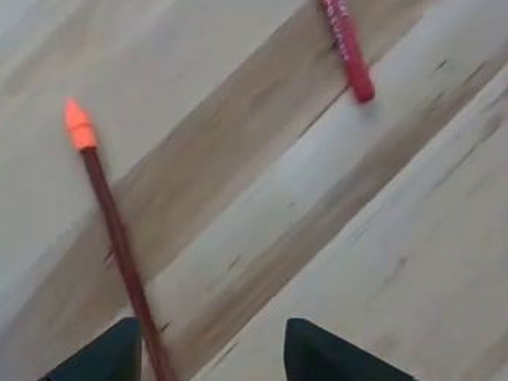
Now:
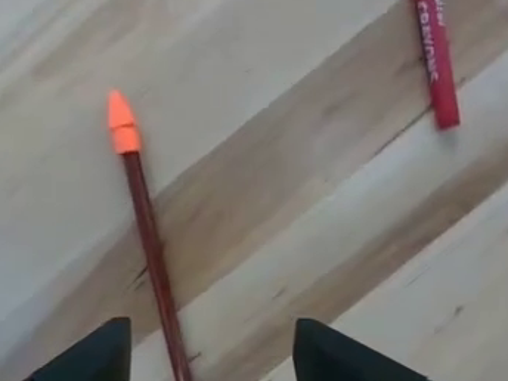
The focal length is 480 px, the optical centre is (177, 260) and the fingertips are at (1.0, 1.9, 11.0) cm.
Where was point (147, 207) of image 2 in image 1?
[107, 195]
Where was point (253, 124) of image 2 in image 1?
[194, 115]
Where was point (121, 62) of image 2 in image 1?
[79, 73]
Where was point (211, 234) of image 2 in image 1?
[167, 214]
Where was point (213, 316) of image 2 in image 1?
[176, 288]
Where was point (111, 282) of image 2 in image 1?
[81, 267]
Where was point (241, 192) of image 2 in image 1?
[190, 174]
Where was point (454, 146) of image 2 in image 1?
[373, 117]
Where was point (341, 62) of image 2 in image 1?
[264, 56]
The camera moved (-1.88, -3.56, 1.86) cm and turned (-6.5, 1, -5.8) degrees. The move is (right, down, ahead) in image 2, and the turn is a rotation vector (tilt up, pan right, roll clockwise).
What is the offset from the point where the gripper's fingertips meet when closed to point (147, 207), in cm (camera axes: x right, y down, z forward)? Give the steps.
Same point in image 1: (107, 195)
Lens distortion: small
With the camera's turn undone = (107, 195) rotated by (6.5, -1, 5.8) degrees = (107, 131)
Parallax in y = 131 - 207 = -76 px
Pixels from centre = 131 - 260 = -129 px
Depth = (focal length × move down - pixels from centre × move ahead) / parallax = (480 × (-3.56) - (-129) × 1.86) / (-76) = (-1708.8 - (-239.94)) / (-76) = -1468.86 / (-76) = 19.3 cm
Right of the camera = (x - centre x) × depth / focal length = (147 - 177) × 19.3 / 480 = -1.2 cm
Down from the camera = (y - centre y) × depth / focal length = (207 - 260) × 19.3 / 480 = -2.1 cm
From the fingertips = (right, down, depth) - fingertips = (-1.2, -2.1, 19.3) - (1.0, 1.9, 11.0) = (-2.2, -4.0, 8.3) cm
Between the fingers? no
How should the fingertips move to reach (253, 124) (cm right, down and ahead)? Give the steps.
Same point in image 1: (194, 115)
Lens distortion: small
With the camera's turn undone = (194, 115) rotated by (6.5, -1, 5.8) degrees = (204, 56)
Parallax in y = 56 - 124 = -68 px
Pixels from centre = 56 - 260 = -204 px
Depth = (focal length × move down - pixels from centre × move ahead) / parallax = (480 × (-3.56) - (-204) × 1.86) / (-68) = (-1708.8 - (-379.44)) / (-68) = -1329.36 / (-68) = 19.5 cm
Right of the camera = (x - centre x) × depth / focal length = (253 - 177) × 19.5 / 480 = 3.1 cm
Down from the camera = (y - centre y) × depth / focal length = (124 - 260) × 19.5 / 480 = -5.5 cm
From the fingertips = (right, down, depth) - fingertips = (3.1, -5.5, 19.5) - (1.0, 1.9, 11.0) = (2.1, -7.4, 8.5) cm
Between the fingers? no
